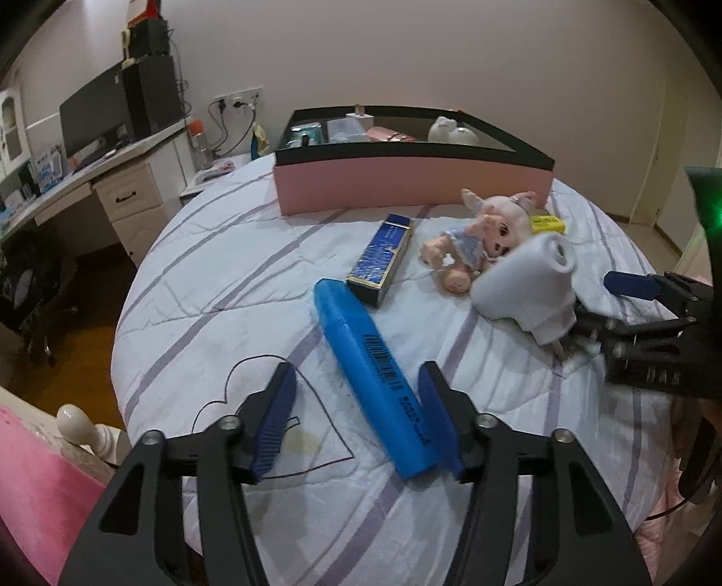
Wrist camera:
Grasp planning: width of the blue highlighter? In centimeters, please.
roughly 2.2cm
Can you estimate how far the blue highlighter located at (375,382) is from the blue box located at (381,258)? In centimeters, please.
approx 7.8cm
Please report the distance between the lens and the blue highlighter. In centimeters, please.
Maybe 10.3cm.
